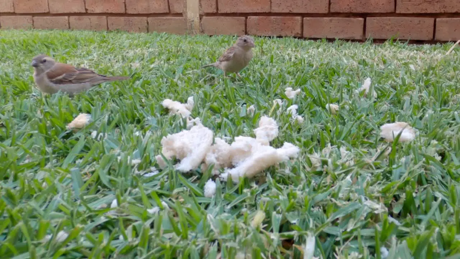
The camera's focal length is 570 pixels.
how much further is the surface at column 48, row 18 than the surface at column 294, row 170 from the cam
Measure in metres. Just the number.
1.51
In this image, is the red brick at pixel column 400, row 28 over 0.9 m away from the camera?
Yes.
What's the depth to the surface at column 444, row 27 (metres)? Just the number.
1.55
Kindly provide the distance between the surface at column 414, row 30 and the red brick at pixel column 400, row 28. Measure in metres. Just the number.
0.04
